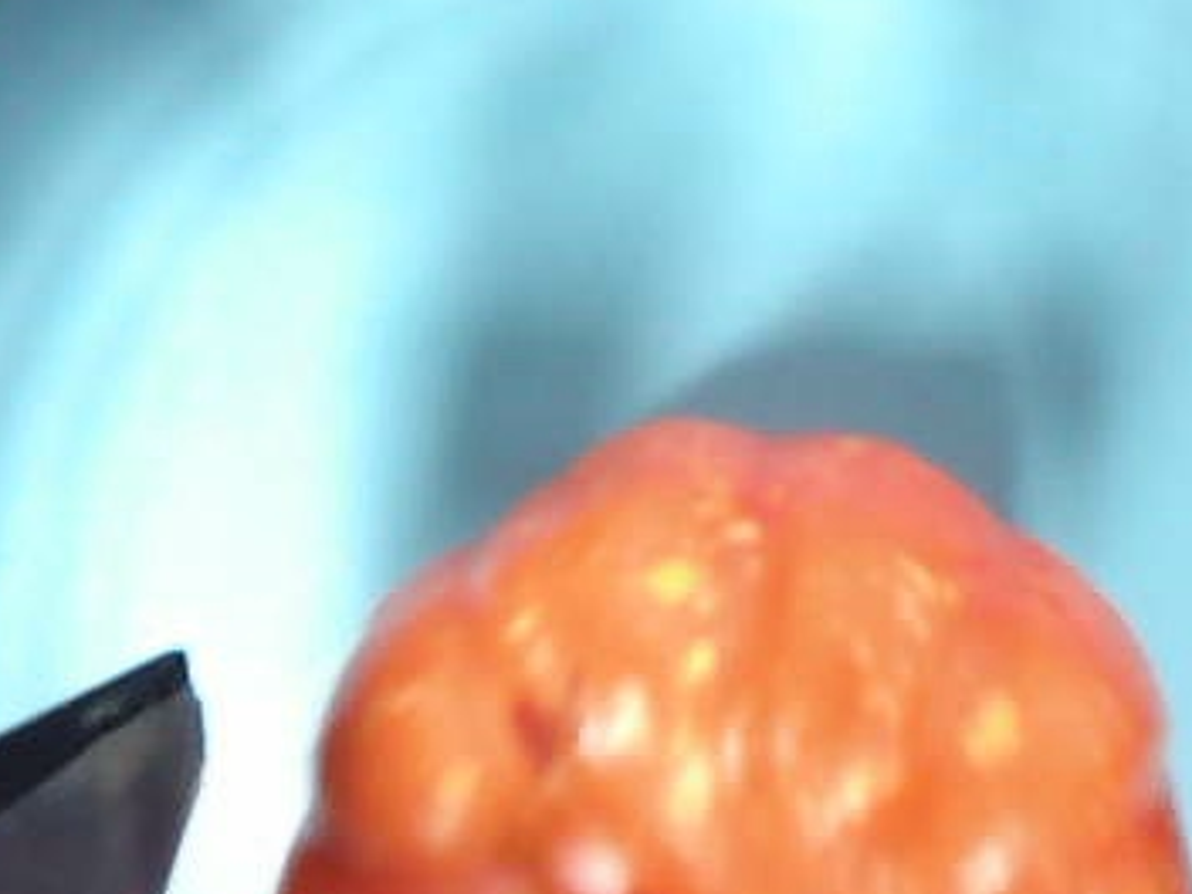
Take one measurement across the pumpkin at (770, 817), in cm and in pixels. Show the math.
Real span ≈ 6.5 cm
Edges: (316, 817), (1176, 817)
Apparent span = 1176 − 316 = 860 px
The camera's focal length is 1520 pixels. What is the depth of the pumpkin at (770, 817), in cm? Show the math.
Distance from the camera = focal length × real span ÷ apparent span = 1520 × 6.5 ÷ 860 = 11.5 cm
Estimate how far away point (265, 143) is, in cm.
15.7
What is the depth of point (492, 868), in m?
0.110
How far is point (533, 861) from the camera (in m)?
0.110
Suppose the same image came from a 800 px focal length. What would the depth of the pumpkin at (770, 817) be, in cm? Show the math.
Distance from the camera = focal length × real span ÷ apparent span = 800 × 6.5 ÷ 860 = 6.0 cm
